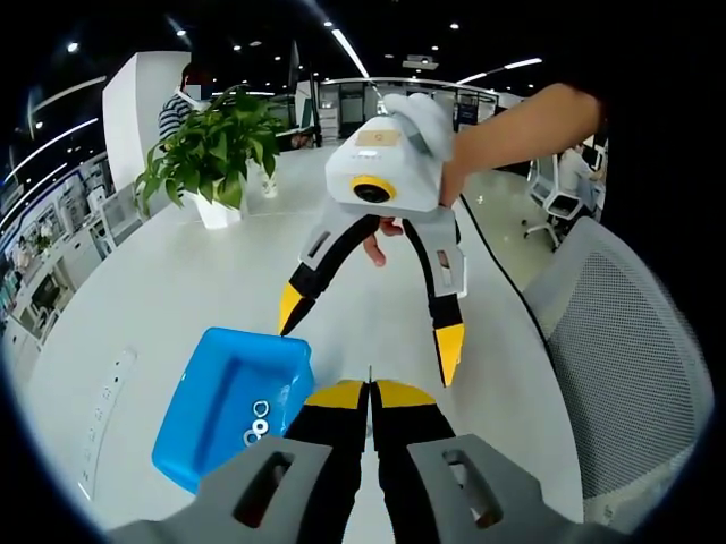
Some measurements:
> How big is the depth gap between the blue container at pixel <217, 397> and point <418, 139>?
6.5 cm
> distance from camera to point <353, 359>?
24.5 cm
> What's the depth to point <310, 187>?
72.1 cm
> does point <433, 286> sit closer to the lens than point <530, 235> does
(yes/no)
Yes
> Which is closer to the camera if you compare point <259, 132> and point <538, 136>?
Point <538, 136>
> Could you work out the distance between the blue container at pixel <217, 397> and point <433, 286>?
24.2 cm
